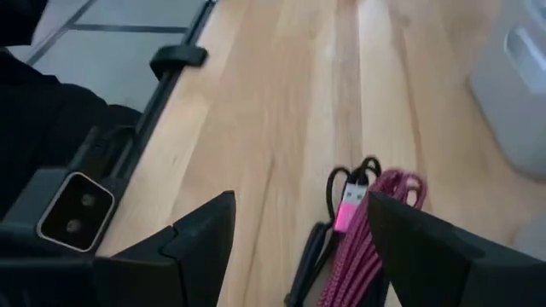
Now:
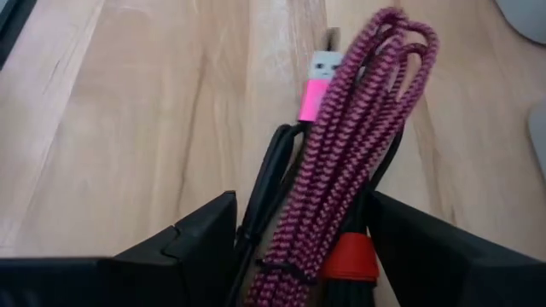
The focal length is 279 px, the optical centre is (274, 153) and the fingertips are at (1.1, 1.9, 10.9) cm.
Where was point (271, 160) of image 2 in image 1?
[311, 248]
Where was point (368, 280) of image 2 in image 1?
out of view
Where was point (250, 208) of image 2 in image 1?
[295, 281]
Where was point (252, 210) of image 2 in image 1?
[296, 283]
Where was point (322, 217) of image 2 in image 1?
[347, 299]
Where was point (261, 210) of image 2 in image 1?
[302, 285]
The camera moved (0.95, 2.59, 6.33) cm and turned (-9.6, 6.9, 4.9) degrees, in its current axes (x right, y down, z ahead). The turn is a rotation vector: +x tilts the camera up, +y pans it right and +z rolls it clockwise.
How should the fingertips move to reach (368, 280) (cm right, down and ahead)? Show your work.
Match in image 1: out of view, so can't triangulate
Estimated depth ~ 9.3 cm
Right of the camera = (x - centre x) * depth / focal length = (368 - 274) * 9.3 / 279 = 3.1 cm
Down from the camera = (y - centre y) * depth / focal length = (280 - 153) * 9.3 / 279 = 4.2 cm
From the fingertips = (right, down, depth) - fingertips = (3.1, 4.2, 9.3) - (1.1, 1.9, 10.9) = (2.0, 2.3, -1.6) cm
Would closing now pinch that exact spot? maybe
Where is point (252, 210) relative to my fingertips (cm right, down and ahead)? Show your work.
Match in image 1: (296, 283)
Lens distortion: small, but the point shifts too little to triangulate reliably
Estimated depth ~ 10.4 cm
Right of the camera = (x - centre x) * depth / focal length = (252 - 274) * 10.4 / 279 = -0.8 cm
Down from the camera = (y - centre y) * depth / focal length = (210 - 153) * 10.4 / 279 = 2.1 cm
From the fingertips = (right, down, depth) - fingertips = (-0.8, 2.1, 10.4) - (1.1, 1.9, 10.9) = (-1.9, 0.2, -0.5) cm
Would closing now pinch that exact spot? yes
